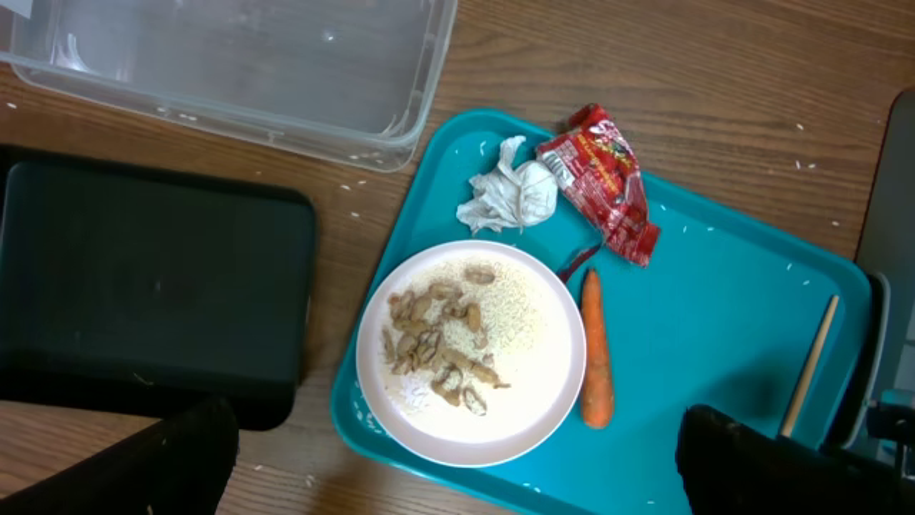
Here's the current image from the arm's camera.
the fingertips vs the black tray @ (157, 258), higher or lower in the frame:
Lower.
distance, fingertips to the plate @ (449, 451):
317mm.
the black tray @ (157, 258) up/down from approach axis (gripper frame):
93mm down.
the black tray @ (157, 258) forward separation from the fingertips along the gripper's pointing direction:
266mm.
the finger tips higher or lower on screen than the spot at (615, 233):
Lower.
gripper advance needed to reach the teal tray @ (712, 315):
272mm.
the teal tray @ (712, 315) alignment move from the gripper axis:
222mm right, 151mm down.
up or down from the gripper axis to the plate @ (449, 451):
Down.
